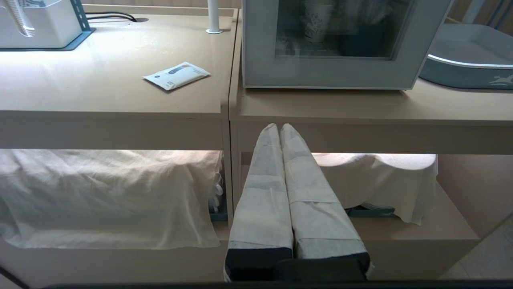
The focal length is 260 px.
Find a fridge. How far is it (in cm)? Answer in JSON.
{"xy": [256, 48], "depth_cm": 50.9}
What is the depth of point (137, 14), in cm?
98.7
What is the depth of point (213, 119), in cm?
52.1
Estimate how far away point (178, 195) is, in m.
0.81
